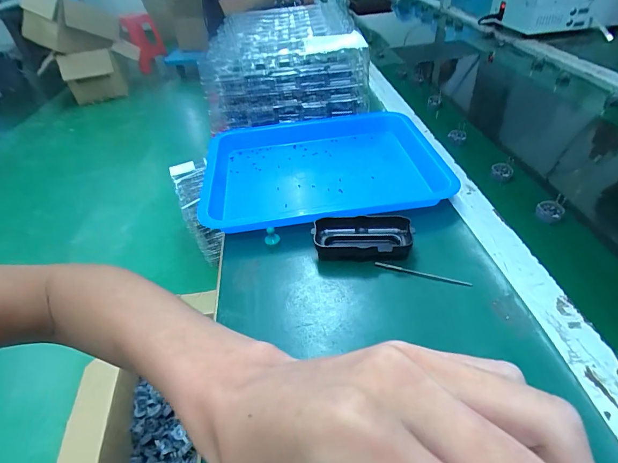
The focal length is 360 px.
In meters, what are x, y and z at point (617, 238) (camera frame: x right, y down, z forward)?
(0.929, 0.022, 1.079)

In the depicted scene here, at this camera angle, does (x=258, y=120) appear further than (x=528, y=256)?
Yes

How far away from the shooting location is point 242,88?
62.3 centimetres

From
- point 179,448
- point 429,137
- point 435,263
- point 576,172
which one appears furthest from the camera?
point 576,172

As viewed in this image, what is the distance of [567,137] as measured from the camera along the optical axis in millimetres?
1223

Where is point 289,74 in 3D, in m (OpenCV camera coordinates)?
(-0.034, -0.271, 0.617)

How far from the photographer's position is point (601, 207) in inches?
43.00

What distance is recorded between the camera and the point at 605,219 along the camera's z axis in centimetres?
109.6

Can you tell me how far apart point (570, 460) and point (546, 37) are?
1265 millimetres

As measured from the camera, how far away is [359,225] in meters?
0.42

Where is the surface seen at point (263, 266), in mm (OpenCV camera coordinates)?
(-53, 41, 415)

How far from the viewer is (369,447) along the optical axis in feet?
0.26

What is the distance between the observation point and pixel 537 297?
0.35 m

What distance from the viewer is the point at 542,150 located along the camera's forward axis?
1248mm

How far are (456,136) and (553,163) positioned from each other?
93.0cm

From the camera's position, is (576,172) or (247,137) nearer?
(247,137)

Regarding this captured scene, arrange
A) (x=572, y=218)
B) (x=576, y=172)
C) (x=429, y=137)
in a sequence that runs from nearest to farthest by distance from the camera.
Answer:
1. (x=572, y=218)
2. (x=429, y=137)
3. (x=576, y=172)

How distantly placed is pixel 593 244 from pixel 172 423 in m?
0.88

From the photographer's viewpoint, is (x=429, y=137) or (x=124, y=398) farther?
(x=124, y=398)

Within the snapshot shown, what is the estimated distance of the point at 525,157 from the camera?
126.1cm

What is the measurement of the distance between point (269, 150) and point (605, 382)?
1.738 feet

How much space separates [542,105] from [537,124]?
6.7 cm

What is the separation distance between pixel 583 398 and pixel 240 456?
277mm
